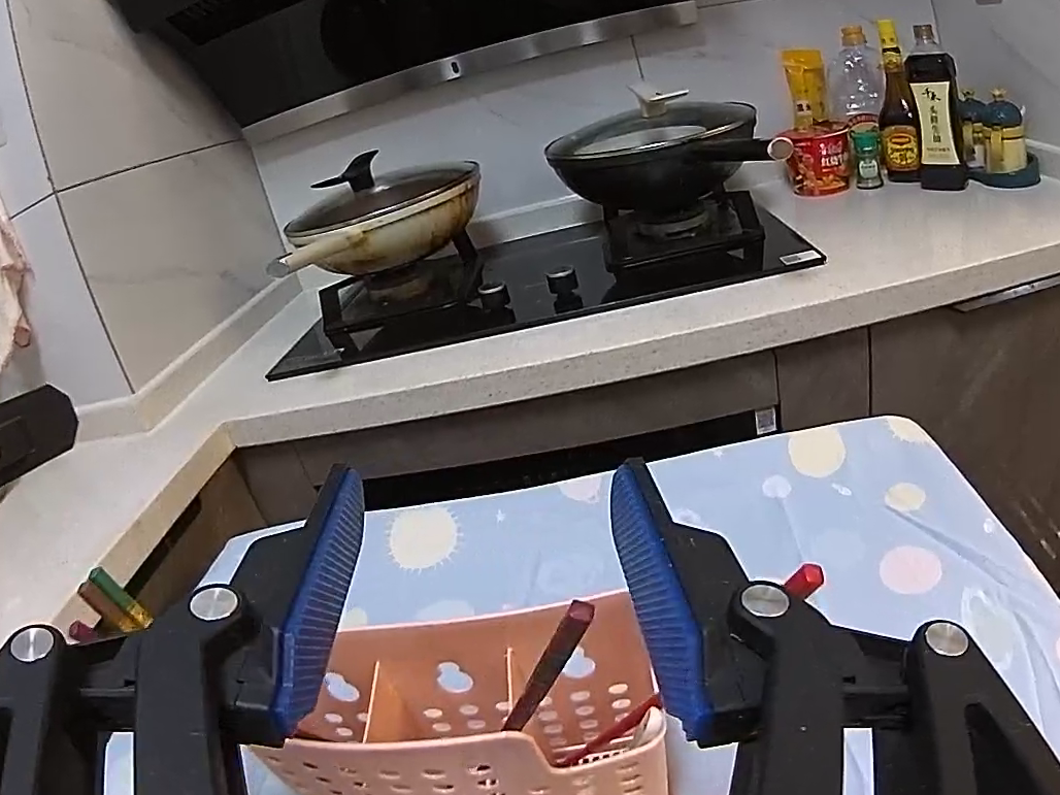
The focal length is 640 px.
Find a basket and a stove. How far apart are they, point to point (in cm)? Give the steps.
Basket: at (417, 771), depth ≈ 20.7 cm
Stove: at (623, 259), depth ≈ 88.1 cm
Offset in the image plane ≈ 34.4 cm
Depth offset = 88.1 - 20.7 = 67.4 cm
Total distance = sqrt(offset in the image plane^2 + depth offset^2) = sqrt(34.4^2 + 67.4^2) = 75.7 cm
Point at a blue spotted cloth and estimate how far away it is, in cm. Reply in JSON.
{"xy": [863, 501], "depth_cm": 42.0}
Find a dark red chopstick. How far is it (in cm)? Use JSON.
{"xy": [576, 618], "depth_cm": 16.4}
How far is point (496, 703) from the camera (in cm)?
27.6
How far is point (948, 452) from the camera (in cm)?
67.3
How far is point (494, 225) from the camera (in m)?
1.221
